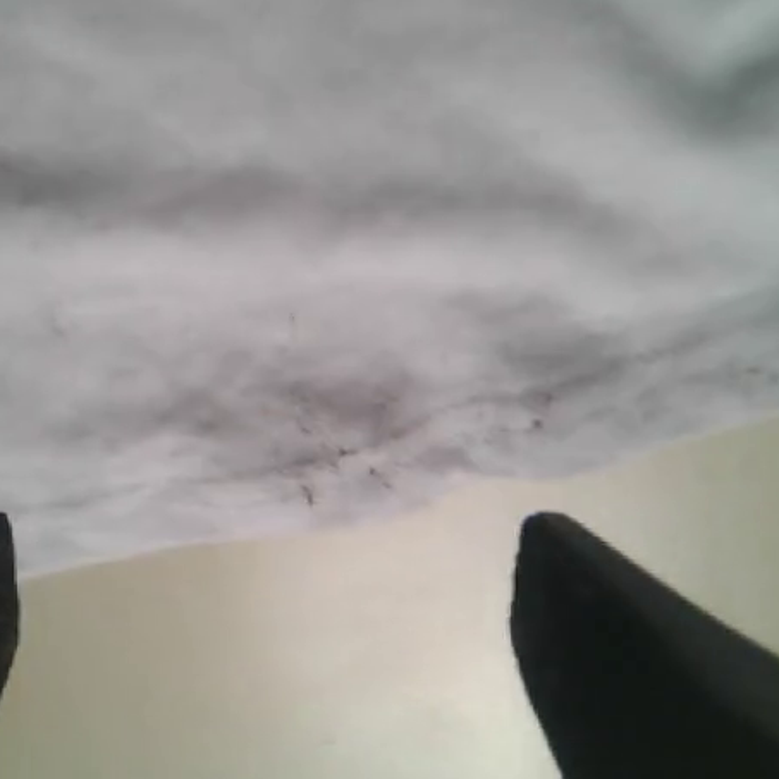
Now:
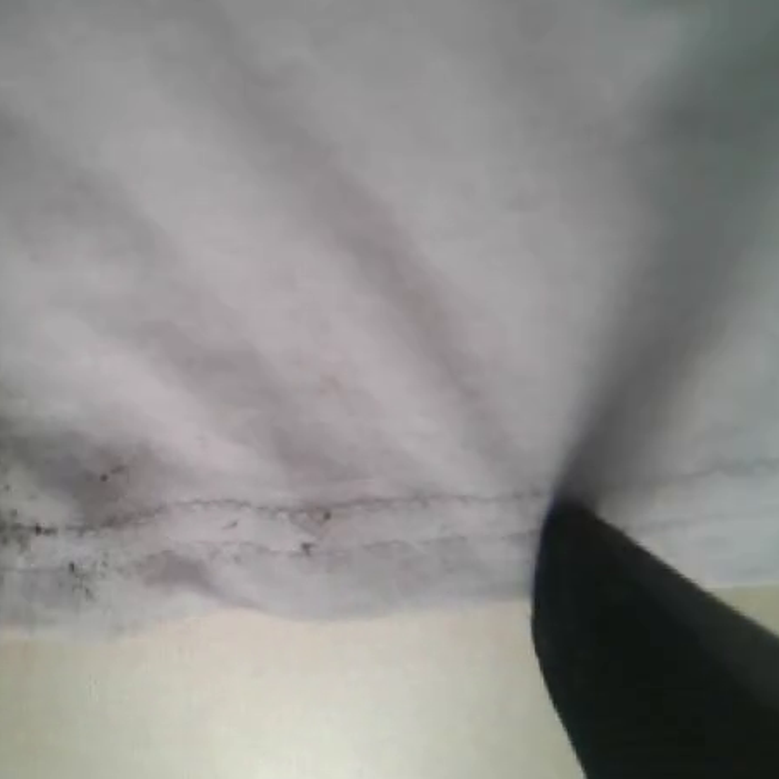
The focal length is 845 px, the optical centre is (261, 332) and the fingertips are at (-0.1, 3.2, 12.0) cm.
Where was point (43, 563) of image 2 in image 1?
[351, 474]
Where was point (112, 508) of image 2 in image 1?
[393, 424]
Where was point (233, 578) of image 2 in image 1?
[487, 455]
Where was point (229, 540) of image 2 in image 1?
[479, 429]
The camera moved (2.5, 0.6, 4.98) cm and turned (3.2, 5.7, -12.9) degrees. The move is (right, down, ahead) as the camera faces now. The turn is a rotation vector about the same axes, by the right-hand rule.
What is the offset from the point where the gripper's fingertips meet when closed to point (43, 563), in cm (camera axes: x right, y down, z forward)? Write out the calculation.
Same point in image 1: (351, 474)
Lens distortion: small
Corrected for the turn = (351, 474) rotated by (-3.2, -5.7, 12.9) degrees = (228, 529)
Disparity in x = 228 - 43 = 185 px
Pixels from centre = 228 - 261 = -33 px
Depth = (focal length * move right - pixels from centre * move ahead) / disparity = (845 * 2.5 - (-33) * 4.98) / 185 = (2112.5 - (-164.34)) / 185 = 2276.84 / 185 = 12.3 cm
Right of the camera = (x - centre x) * depth / focal length = (43 - 261) * 12.3 / 845 = -3.2 cm
Down from the camera = (y - centre y) * depth / focal length = (563 - 332) * 12.3 / 845 = 3.4 cm
Offset = (right, down, depth) - fingertips = (-3.2, 3.4, 12.3) - (-0.1, 3.2, 12.0) = (-3.1, 0.2, 0.3) cm
Between the fingers? maybe
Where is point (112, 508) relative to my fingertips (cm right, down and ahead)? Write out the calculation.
Same point in image 1: (393, 424)
Lens distortion: small
Corrected for the turn = (393, 424) rotated by (-3.2, -5.7, 12.9) degrees = (280, 488)
Disparity in x = 280 - 112 = 168 px
Pixels from centre = 280 - 261 = 19 px
Depth = (focal length * move right - pixels from centre * move ahead) / disparity = (845 * 2.5 - 19 * 4.98) / 168 = (2112.5 - 94.62) / 168 = 2017.88 / 168 = 12.0 cm
Right of the camera = (x - centre x) * depth / focal length = (112 - 261) * 12.0 / 845 = -2.1 cm
Down from the camera = (y - centre y) * depth / focal length = (508 - 332) * 12.0 / 845 = 2.5 cm
Offset = (right, down, depth) - fingertips = (-2.1, 2.5, 12.0) - (-0.1, 3.2, 12.0) = (-2.0, -0.7, 0.0) cm
Between the fingers? maybe
